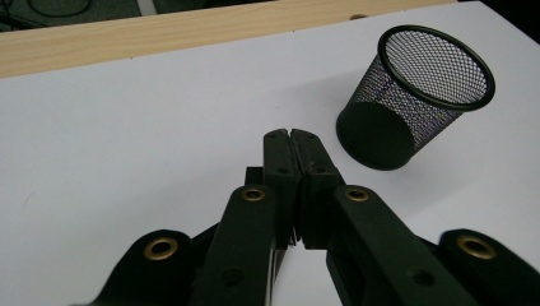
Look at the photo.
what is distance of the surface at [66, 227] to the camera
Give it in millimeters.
197
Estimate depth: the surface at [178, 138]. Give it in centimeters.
25.1
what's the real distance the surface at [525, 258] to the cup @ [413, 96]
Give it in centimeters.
19.4
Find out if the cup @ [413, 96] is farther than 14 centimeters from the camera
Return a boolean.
True
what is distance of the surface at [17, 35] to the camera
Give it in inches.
12.3
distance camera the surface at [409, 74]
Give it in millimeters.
261
